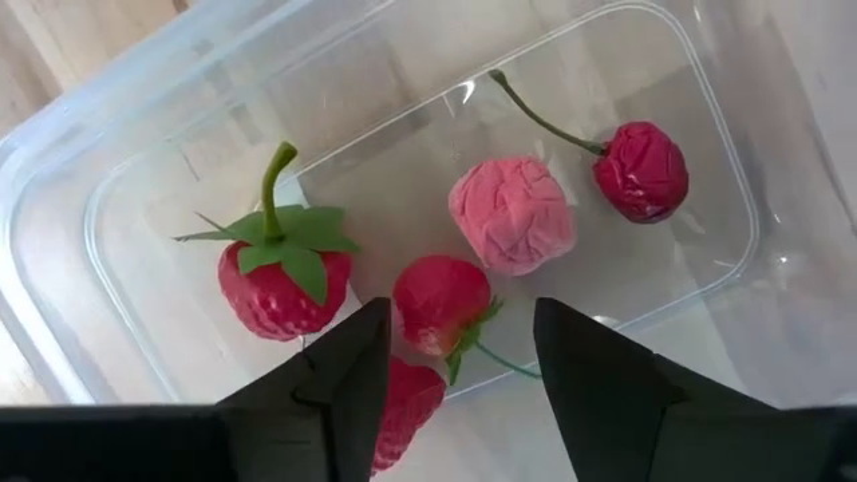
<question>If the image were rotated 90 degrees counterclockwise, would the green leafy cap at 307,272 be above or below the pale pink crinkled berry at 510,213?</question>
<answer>below</answer>
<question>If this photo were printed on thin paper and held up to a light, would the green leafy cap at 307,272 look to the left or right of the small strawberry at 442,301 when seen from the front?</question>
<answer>left</answer>
